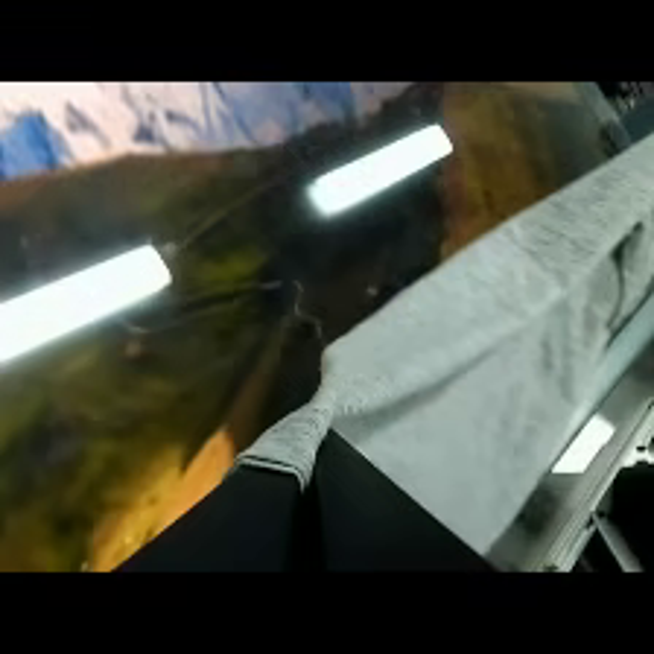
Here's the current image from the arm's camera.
Is point 637,474 set back farther from the camera than point 179,197?
(A) No (B) Yes
B
I want to know how far point 308,185 is from point 167,191.
(A) 7 centimeters (B) 3 centimeters (C) 1 centimeter (D) 15 centimeters
D
Which one is closer to the lens, point 267,381 or point 308,185, in this image?
(A) point 308,185 (B) point 267,381
B
